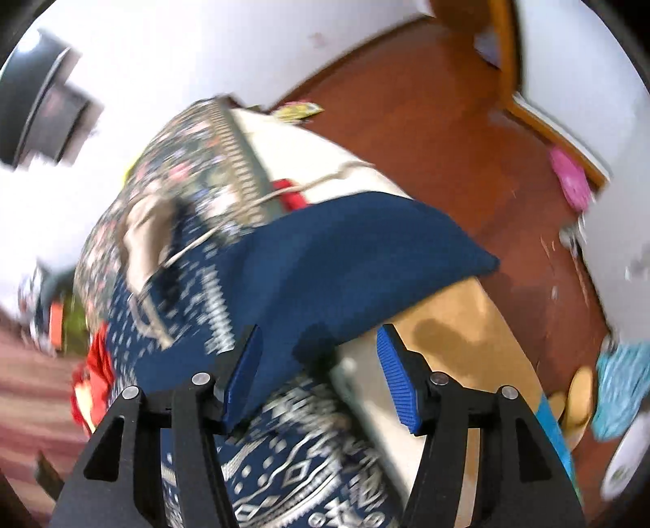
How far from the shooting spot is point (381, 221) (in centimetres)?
17.2

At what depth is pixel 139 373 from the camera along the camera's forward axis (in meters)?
0.254

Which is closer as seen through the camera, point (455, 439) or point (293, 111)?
point (455, 439)

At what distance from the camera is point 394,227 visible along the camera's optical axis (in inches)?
6.62

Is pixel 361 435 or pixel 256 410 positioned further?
pixel 256 410

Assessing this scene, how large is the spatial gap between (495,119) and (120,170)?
178.6 cm

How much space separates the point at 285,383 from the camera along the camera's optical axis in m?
0.149

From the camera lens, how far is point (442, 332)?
133 mm

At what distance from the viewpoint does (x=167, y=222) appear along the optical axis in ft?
1.071

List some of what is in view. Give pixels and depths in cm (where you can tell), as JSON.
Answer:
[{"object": "teal cloth", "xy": [618, 390]}, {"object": "hoodie", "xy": [325, 260], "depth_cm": 16.9}]

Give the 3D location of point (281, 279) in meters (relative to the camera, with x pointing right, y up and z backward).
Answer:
(-0.024, -0.007, -0.172)

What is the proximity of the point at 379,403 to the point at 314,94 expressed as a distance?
144.5 centimetres

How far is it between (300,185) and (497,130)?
2.636 ft

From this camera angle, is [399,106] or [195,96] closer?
[399,106]

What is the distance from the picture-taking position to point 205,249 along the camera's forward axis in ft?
0.838

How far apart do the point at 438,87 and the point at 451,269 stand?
3.494ft

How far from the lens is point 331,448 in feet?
0.396

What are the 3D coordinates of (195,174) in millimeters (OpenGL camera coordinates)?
(-219, 170, -392)
